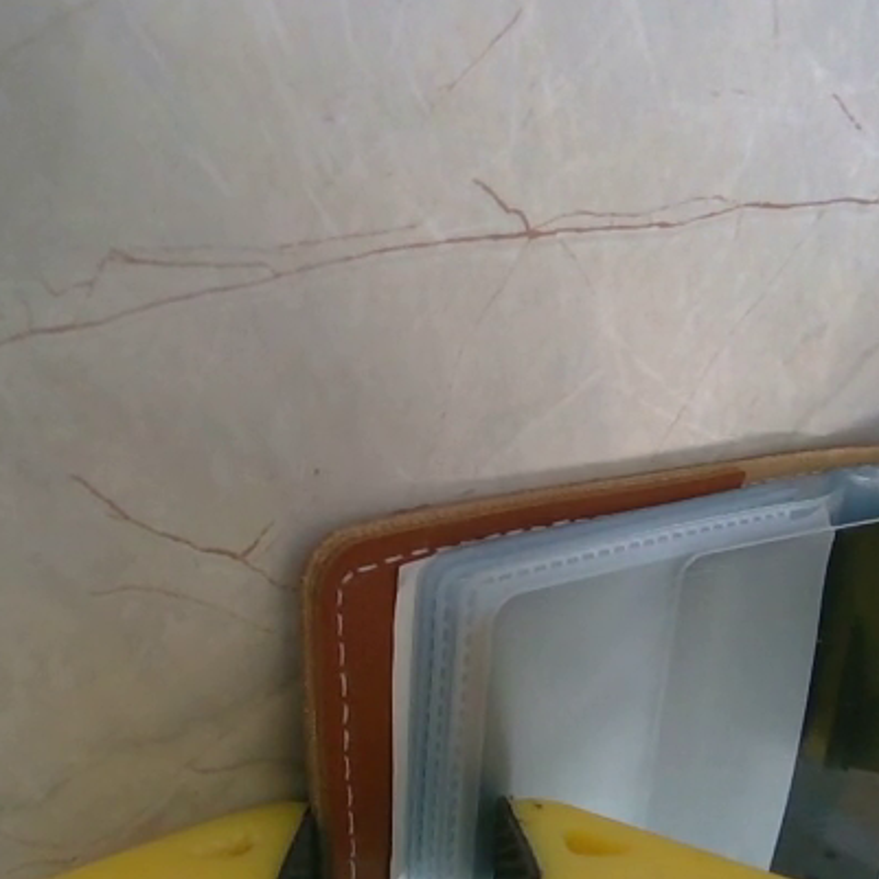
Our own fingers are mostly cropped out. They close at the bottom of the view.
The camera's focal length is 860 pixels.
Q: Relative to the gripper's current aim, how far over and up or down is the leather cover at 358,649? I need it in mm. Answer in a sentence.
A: To face the leather cover at 358,649 head-on, the hand should translate 5 mm to the left and 26 mm up.
